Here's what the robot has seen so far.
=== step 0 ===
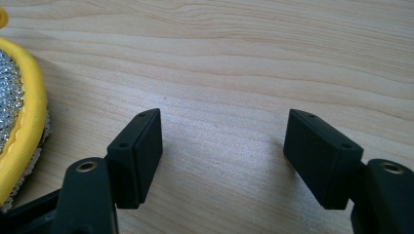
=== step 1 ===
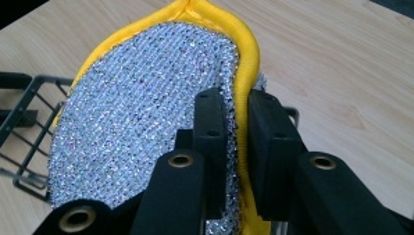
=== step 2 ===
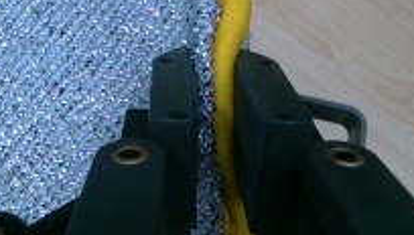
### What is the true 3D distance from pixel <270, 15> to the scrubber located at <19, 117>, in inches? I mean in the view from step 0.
6.6 inches

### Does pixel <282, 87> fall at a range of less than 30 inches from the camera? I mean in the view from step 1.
yes

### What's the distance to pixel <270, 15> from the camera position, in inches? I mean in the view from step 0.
6.4 inches

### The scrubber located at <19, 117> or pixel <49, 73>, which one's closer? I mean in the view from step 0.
the scrubber located at <19, 117>

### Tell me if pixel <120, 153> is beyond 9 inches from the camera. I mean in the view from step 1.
no

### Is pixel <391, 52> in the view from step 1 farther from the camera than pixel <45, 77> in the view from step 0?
yes

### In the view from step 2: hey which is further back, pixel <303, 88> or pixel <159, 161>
pixel <303, 88>

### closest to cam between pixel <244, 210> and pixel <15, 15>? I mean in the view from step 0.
pixel <244, 210>

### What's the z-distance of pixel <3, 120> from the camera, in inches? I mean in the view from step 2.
4.2 inches

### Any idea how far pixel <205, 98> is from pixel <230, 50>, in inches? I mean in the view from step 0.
1.7 inches

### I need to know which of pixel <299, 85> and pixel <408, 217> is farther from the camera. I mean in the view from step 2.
pixel <299, 85>

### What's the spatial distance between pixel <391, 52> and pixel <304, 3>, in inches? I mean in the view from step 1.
5.1 inches

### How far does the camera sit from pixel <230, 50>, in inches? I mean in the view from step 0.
5.6 inches

